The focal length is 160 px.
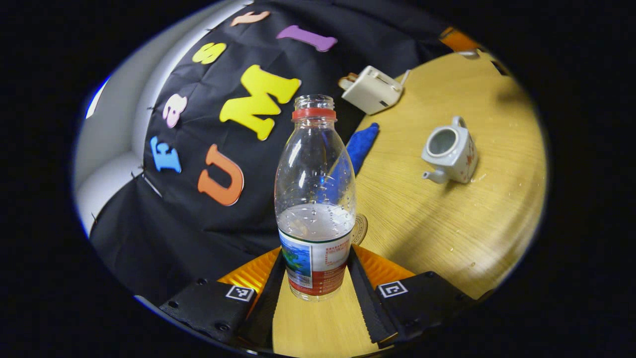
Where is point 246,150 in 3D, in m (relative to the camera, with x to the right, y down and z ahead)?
(-0.321, -0.166, 0.654)

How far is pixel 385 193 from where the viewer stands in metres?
0.29

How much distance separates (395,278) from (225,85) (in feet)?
3.01

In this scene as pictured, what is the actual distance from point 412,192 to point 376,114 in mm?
448

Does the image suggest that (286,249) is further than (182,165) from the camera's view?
No

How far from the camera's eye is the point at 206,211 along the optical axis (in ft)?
2.45

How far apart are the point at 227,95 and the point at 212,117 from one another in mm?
143

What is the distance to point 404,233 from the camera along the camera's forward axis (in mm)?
197

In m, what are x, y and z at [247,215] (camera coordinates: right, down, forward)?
(-0.360, 0.192, 0.753)

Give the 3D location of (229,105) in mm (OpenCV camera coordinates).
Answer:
(-405, -406, 574)

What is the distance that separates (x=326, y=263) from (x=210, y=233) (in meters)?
0.94

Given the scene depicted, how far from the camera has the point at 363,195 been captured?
0.36 m

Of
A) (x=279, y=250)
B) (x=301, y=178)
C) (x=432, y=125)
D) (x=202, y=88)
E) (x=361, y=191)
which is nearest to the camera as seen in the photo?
(x=301, y=178)

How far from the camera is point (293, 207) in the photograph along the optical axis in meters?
0.10

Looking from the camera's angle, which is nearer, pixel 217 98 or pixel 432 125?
pixel 432 125

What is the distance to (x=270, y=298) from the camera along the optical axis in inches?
2.77

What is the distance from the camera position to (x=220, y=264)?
2.102 ft

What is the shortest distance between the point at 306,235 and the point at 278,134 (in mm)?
613

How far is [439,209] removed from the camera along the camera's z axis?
0.536 feet

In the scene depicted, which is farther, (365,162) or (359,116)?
(359,116)

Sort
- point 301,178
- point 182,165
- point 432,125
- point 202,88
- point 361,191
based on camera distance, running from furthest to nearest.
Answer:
point 182,165, point 202,88, point 361,191, point 432,125, point 301,178

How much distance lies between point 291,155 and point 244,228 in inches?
33.47

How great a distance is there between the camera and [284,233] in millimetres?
102
